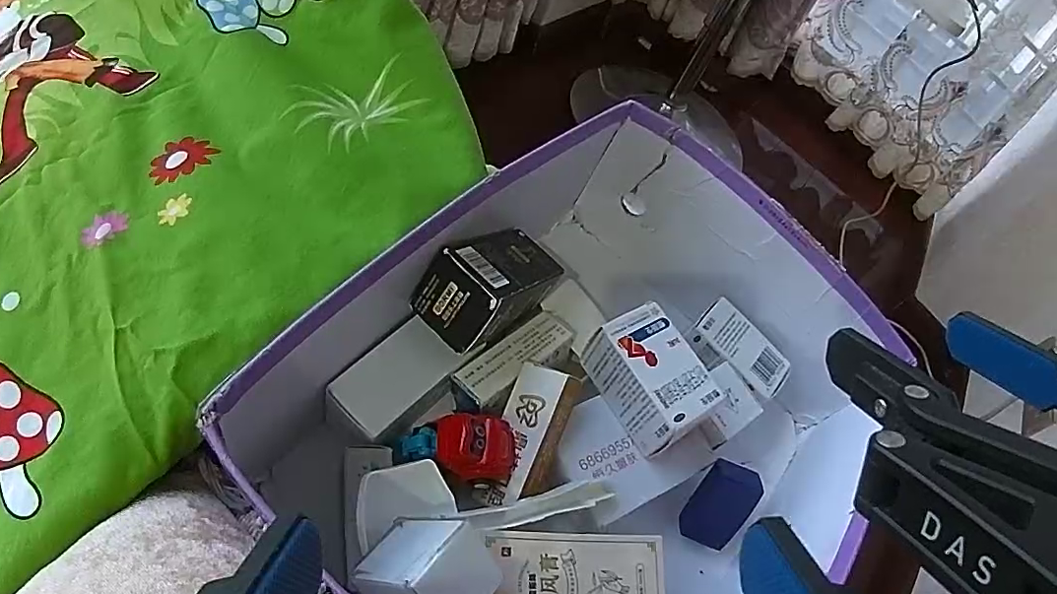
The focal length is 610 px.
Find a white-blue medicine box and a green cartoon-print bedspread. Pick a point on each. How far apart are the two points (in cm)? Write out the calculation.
White-blue medicine box: at (643, 378), depth ≈ 30.2 cm
Green cartoon-print bedspread: at (47, 226), depth ≈ 21.4 cm
Offset across the image ≈ 29.1 cm
Depth offset = 30.2 − 21.4 = 8.8 cm
Distance = √(offset across the image² + depth offset²) = √(29.1² + 8.8²) = 30.4 cm
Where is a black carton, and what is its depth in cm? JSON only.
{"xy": [486, 287], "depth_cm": 28.1}
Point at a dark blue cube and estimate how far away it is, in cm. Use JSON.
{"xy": [722, 503], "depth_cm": 33.4}
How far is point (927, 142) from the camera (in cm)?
123.9
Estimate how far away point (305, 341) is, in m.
0.232
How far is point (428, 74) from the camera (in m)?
0.301
